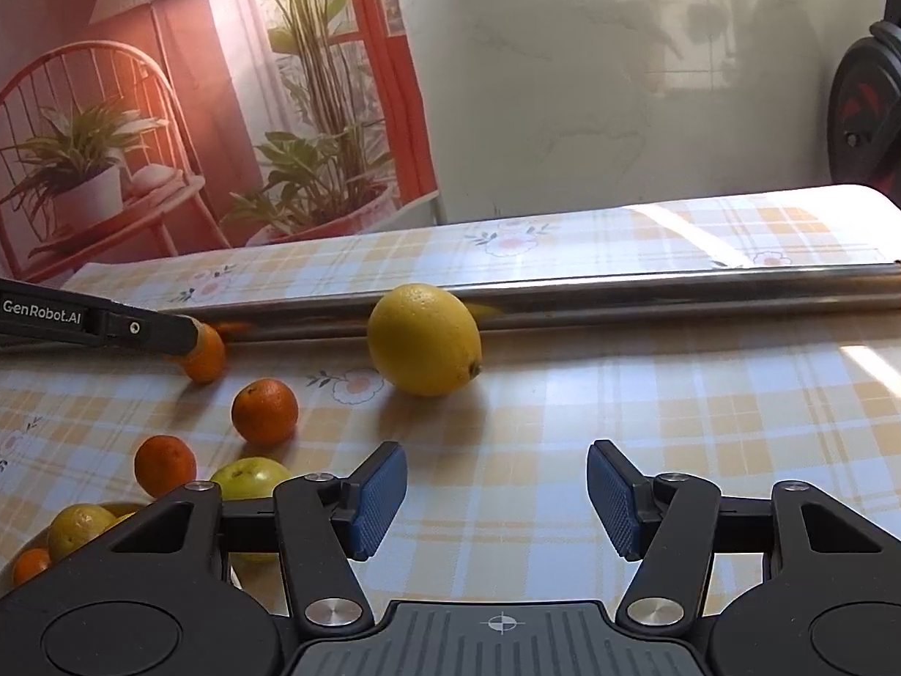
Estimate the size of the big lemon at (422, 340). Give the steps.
Real span ≈ 5.7 cm
Endpoints: (368, 340), (480, 340)
Span in pixels = 480 - 368 = 112 px
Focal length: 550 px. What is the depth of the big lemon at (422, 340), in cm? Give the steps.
Distance = focal length · real span / span in pixels = 550 · 5.7 / 112 = 28.0 cm
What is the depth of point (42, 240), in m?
0.73
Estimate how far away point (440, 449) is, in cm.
26.0
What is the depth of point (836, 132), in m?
1.04
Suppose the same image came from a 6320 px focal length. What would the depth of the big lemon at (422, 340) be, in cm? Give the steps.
Distance = focal length · real span / span in pixels = 6320 · 5.7 / 112 = 321.6 cm
